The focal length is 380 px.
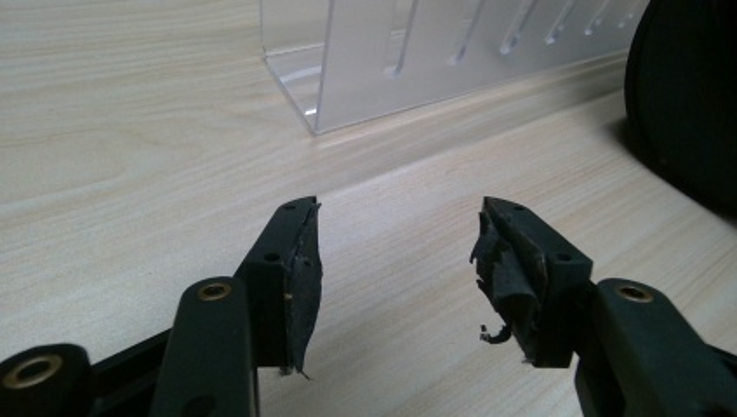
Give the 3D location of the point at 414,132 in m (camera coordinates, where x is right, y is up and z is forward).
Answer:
(0.025, 0.041, 0.203)

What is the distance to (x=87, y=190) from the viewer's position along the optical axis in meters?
0.148

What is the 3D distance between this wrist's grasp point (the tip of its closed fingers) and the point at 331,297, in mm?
47

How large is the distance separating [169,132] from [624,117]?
27.8cm

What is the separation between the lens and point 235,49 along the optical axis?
8.32 inches

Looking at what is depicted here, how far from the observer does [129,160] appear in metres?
0.159

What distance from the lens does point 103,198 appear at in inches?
5.80

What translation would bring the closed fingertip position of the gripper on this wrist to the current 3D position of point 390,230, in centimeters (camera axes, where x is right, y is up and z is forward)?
(0.0, -0.2, 5.3)

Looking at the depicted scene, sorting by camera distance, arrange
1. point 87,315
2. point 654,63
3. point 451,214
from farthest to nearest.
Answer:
point 654,63
point 451,214
point 87,315

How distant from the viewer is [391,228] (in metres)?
0.167

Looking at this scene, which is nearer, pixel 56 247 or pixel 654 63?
pixel 56 247

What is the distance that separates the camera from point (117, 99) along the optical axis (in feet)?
0.576

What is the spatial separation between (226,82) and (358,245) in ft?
0.371

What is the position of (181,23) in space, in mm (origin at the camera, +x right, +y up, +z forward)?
(-107, 106, 215)

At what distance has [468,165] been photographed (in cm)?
19.8

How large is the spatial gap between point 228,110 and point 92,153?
0.060 metres

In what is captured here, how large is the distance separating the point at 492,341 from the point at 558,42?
0.194m

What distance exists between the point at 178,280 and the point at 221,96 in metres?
0.099

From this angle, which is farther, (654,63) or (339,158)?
(654,63)

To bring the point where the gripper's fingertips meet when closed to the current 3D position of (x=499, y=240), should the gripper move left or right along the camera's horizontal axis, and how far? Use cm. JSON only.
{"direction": "right", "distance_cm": 2.2}

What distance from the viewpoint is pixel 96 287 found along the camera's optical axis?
0.424 ft

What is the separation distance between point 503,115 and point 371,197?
4.27 inches

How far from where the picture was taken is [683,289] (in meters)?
0.182

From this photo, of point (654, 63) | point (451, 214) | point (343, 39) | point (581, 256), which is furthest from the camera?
point (654, 63)

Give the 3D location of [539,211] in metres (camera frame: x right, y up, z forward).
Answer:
(0.087, -0.001, 0.191)

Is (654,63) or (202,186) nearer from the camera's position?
(202,186)

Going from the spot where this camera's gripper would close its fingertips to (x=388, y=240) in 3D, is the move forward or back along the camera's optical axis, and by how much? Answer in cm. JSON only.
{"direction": "forward", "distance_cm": 5.0}
